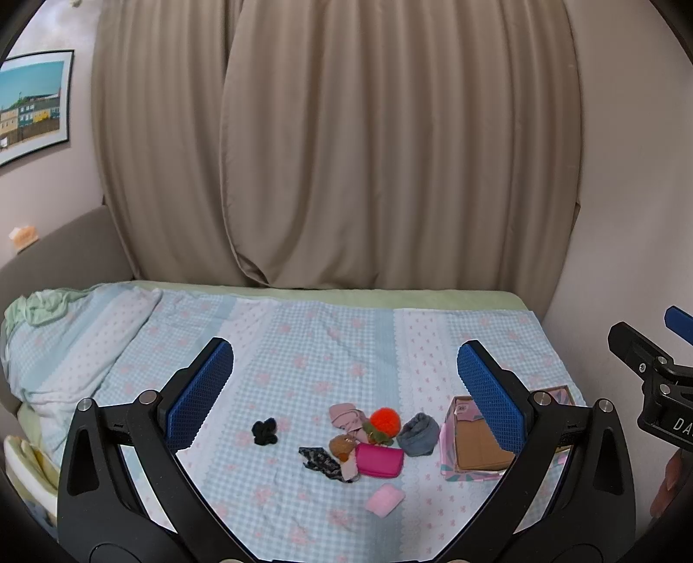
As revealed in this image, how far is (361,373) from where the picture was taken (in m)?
0.712

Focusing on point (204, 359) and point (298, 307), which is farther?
point (298, 307)

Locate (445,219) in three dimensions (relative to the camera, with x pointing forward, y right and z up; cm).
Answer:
(79.0, 31.6, 15.5)

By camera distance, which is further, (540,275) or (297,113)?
(540,275)

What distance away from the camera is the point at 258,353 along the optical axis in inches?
30.86

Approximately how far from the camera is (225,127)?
26.49 inches

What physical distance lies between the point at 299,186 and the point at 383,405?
2.149 feet

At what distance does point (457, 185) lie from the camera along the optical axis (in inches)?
28.35

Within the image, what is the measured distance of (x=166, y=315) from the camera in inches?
36.51

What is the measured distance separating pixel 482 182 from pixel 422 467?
2.610 ft

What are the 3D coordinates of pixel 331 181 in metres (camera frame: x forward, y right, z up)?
(0.773, -0.041, 0.262)

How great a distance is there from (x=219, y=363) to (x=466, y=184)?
2.650 ft

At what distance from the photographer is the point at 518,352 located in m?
0.724

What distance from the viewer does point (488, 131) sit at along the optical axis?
24.95 inches

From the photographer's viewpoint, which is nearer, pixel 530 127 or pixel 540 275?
pixel 530 127

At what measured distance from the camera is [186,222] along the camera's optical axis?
890 mm

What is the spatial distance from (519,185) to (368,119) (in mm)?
527

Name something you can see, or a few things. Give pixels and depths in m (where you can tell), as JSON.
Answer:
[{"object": "brown plush", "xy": [341, 446], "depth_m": 0.481}, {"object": "dark patterned cloth", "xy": [323, 461], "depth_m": 0.450}, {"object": "empty cardboard box", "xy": [477, 446]}, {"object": "black scrunchie", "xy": [264, 432], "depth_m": 0.524}, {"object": "checked blue bedspread", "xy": [312, 347], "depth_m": 0.815}, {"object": "pillow", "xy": [65, 329]}]
